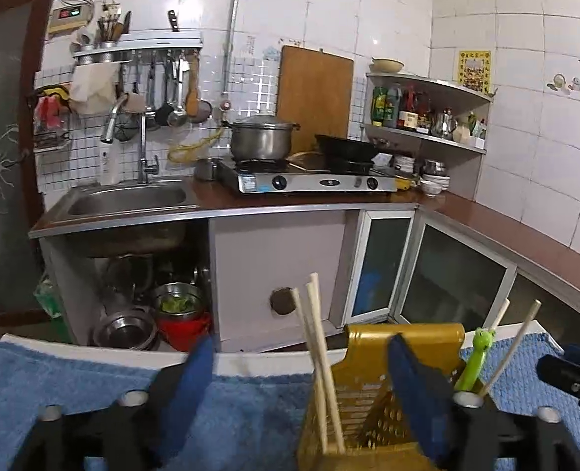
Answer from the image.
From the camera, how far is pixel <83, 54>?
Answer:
Around 898 millimetres.
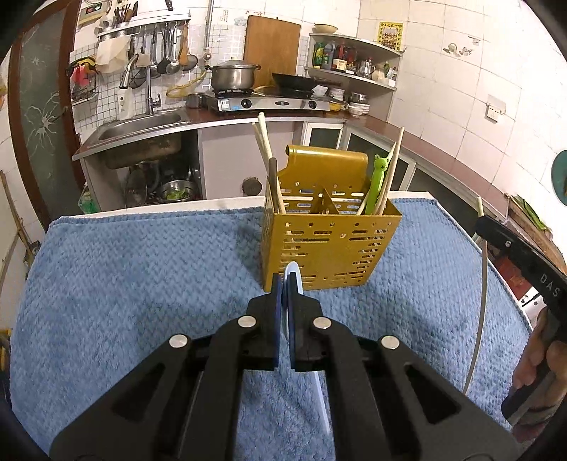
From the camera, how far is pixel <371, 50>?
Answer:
Around 1234 millimetres.
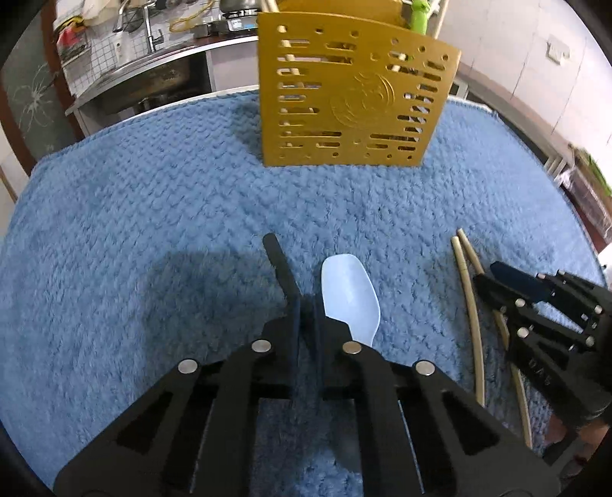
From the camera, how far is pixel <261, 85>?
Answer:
Around 130 millimetres.
